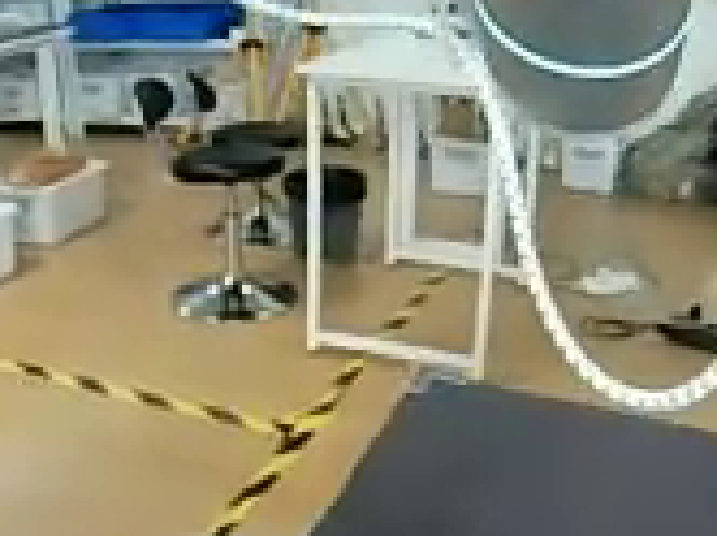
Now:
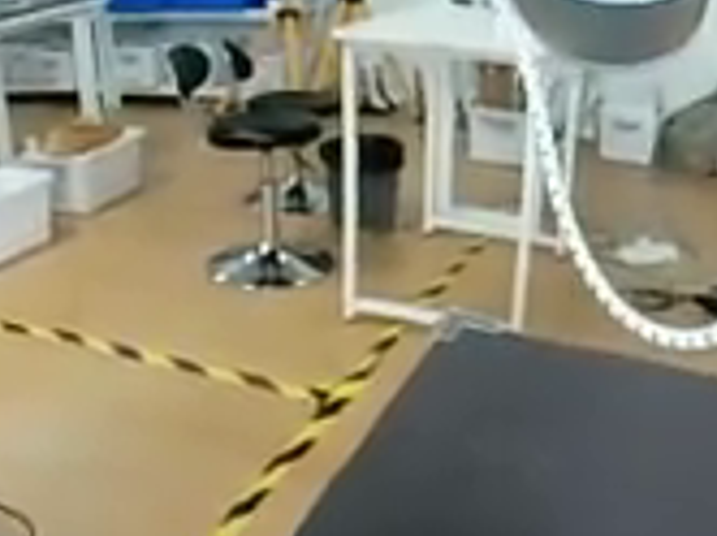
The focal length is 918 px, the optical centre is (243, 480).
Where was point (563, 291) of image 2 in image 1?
[525, 328]
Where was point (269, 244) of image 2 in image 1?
[233, 276]
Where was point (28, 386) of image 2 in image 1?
out of view
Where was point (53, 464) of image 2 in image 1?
[20, 499]
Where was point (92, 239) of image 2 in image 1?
[57, 271]
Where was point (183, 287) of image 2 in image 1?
[147, 320]
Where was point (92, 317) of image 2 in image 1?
[57, 350]
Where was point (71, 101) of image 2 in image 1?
[35, 131]
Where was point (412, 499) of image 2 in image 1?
out of view
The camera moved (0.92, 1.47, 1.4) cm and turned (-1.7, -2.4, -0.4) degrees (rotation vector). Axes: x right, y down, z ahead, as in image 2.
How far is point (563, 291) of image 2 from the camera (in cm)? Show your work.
Match in image 1: (525, 328)
Lens distortion: too large to triangulate
Estimated depth ≈ 237.7 cm
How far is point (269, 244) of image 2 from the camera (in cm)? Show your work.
Match in image 1: (233, 276)
Lens distortion: small
With the camera's turn undone = (233, 276) rotated by (1.7, 2.4, 0.4) degrees = (273, 247)
Disparity in x = 273 - 269 = 4 px, too small to triangulate
Estimated depth ≈ 252.9 cm
